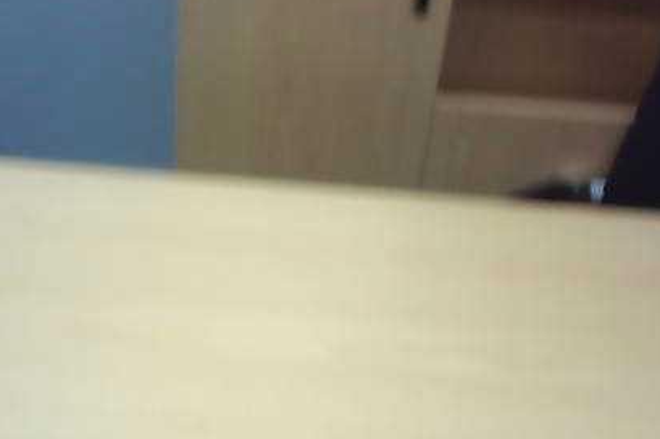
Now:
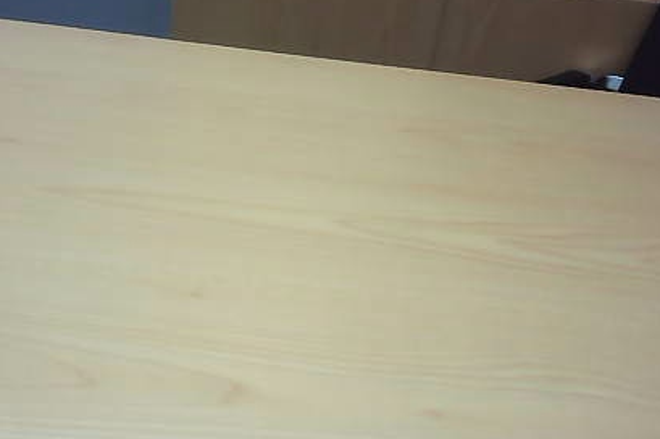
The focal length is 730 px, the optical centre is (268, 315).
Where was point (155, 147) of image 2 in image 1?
[160, 282]
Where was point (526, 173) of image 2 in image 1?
[509, 294]
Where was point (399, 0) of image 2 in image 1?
[387, 125]
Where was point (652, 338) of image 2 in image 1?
out of view
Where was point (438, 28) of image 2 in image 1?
[424, 148]
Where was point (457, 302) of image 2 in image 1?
[446, 426]
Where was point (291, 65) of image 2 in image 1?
[286, 195]
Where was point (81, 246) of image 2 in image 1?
[90, 383]
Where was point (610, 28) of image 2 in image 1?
[588, 143]
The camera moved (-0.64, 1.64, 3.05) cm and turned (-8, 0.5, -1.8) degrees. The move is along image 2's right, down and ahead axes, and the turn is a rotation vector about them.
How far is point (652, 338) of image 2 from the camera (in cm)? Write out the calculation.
In image 1: out of view, so can't triangulate
Depth ≈ 42.6 cm
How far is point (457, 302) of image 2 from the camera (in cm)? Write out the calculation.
In image 1: (446, 426)
Lens distortion: small
Corrected for the turn = (446, 426) rotated by (8, -0.5, 1.8) degrees = (435, 328)
Shift in y = 328 − 302 = 26 px
Pixels from centre = 328 − 315 = 13 px
Depth = (focal length × move down − pixels from centre × move ahead) / shift = (730 × 1.64 − 13 × 3.05) / 26 = (1197.2 − 39.65) / 26 = 1157.55 / 26 = 44.5 cm
